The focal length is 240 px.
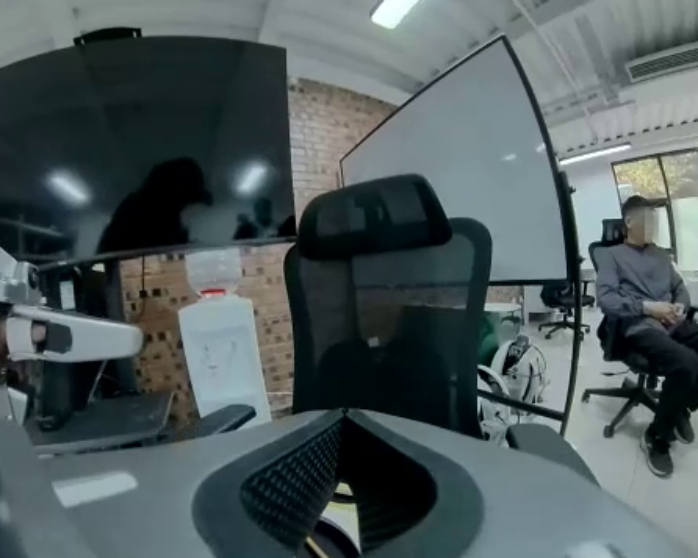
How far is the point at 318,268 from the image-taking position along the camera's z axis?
0.55 meters

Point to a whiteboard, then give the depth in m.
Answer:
(454, 171), 0.783 m

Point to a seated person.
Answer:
(650,311)

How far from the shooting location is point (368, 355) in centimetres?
48.4

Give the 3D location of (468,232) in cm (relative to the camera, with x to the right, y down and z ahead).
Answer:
(23.8, -9.6, 44.1)

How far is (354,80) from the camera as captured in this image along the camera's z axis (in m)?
1.69

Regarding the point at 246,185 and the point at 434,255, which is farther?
the point at 246,185

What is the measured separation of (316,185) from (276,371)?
114.5 centimetres

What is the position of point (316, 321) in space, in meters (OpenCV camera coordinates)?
(-0.075, 0.098, 0.539)

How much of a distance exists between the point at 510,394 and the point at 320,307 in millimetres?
1135

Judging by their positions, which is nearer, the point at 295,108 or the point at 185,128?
the point at 185,128

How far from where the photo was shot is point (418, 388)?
17.08 inches

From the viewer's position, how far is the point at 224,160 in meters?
0.53

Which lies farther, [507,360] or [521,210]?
[507,360]

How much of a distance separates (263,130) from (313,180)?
0.87 m

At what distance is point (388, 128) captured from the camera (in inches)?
41.40

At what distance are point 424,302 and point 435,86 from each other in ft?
3.00

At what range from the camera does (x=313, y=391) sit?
0.52m

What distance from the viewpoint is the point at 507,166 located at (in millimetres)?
616
